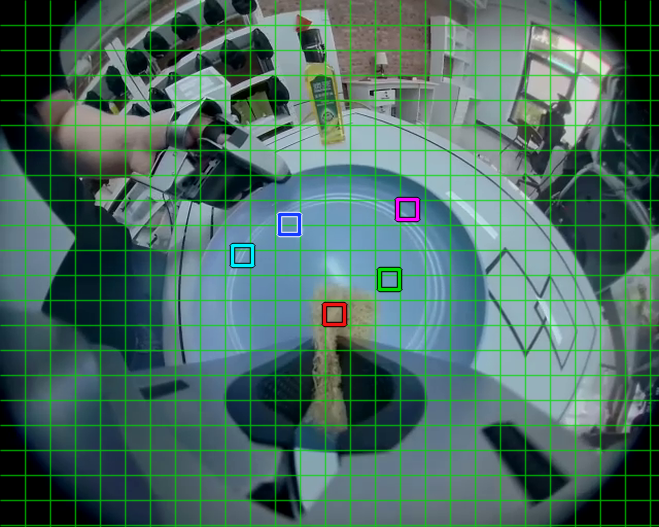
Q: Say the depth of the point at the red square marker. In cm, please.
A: 10 cm
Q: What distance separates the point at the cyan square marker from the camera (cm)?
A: 16 cm
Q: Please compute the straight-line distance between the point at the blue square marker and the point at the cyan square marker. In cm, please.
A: 6 cm
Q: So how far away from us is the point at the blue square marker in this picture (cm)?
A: 17 cm
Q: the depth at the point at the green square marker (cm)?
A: 13 cm
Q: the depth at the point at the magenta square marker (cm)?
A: 15 cm
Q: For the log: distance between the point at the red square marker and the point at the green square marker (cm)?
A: 6 cm
